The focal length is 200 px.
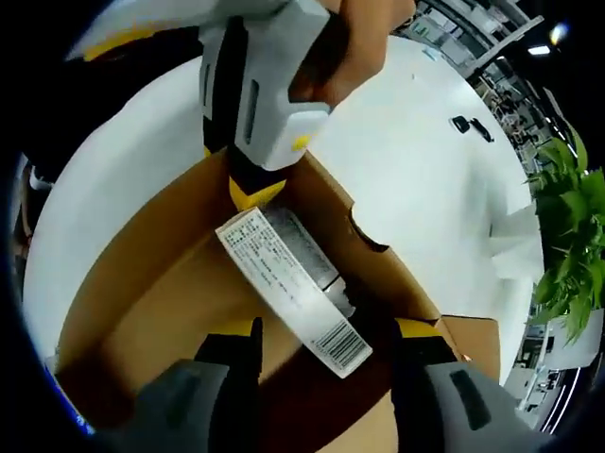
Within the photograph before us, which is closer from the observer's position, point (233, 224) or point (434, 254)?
point (233, 224)

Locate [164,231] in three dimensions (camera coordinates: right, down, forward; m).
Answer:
(-0.092, 0.000, 0.096)

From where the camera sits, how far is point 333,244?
0.136m

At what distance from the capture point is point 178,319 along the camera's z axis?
0.132 m

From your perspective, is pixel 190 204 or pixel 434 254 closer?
pixel 190 204

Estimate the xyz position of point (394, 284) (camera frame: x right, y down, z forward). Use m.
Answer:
(0.048, 0.033, 0.112)

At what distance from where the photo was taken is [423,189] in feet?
0.823

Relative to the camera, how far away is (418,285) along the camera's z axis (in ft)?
0.332

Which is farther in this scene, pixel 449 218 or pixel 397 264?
pixel 449 218

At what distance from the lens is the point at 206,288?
0.147 metres

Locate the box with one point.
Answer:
(142, 312)

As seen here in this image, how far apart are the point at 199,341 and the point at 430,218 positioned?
12.00 inches

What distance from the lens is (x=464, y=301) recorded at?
0.242m

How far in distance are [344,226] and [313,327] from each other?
2.38 inches

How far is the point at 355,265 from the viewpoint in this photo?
13.1cm

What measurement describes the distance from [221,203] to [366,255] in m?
0.103

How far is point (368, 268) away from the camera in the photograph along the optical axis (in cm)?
12.2

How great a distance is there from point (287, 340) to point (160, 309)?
12.1cm
